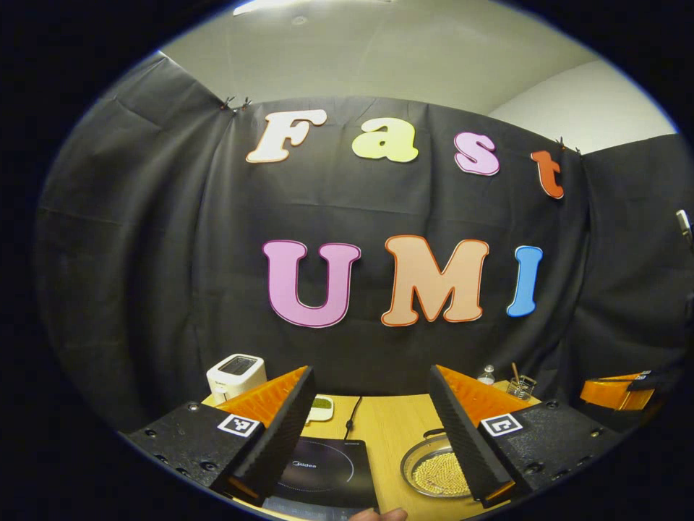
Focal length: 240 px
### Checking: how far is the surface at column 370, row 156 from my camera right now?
About 70.3 cm

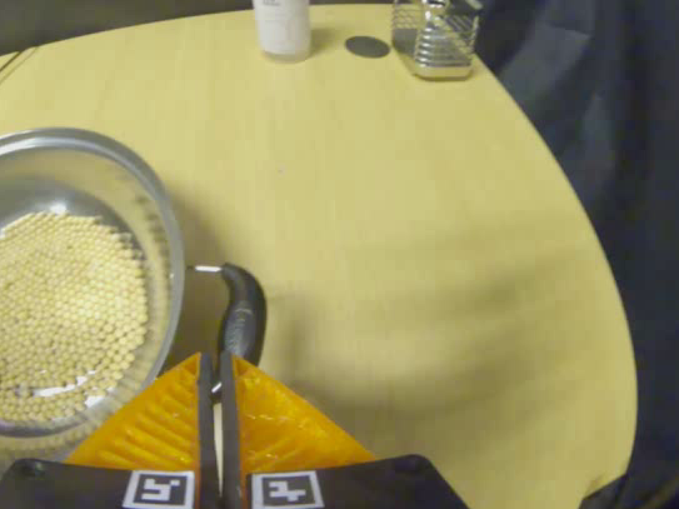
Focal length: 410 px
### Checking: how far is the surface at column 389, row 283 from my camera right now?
About 27.6 cm

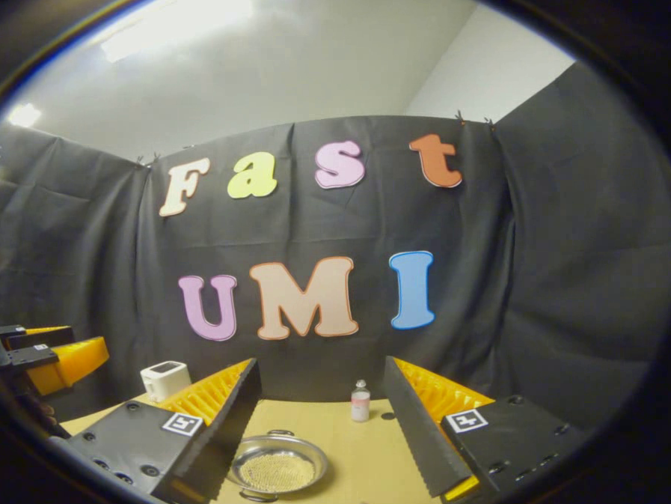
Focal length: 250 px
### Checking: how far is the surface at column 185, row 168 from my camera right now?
About 85.4 cm

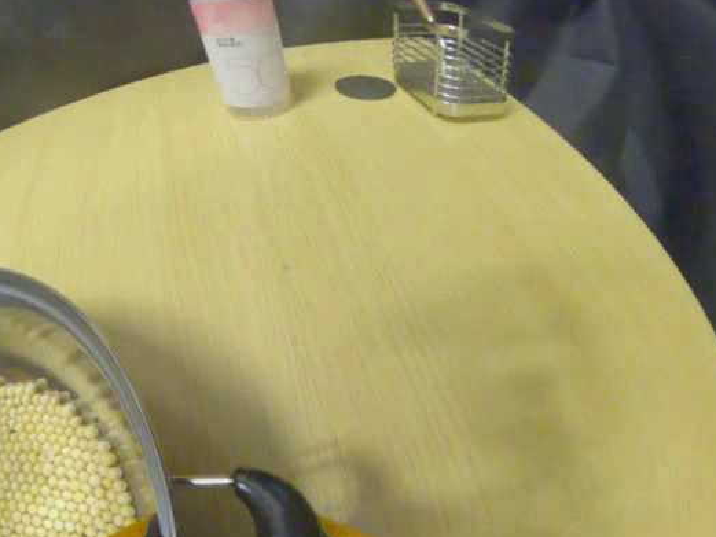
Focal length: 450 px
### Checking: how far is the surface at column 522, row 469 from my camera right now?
About 18.1 cm

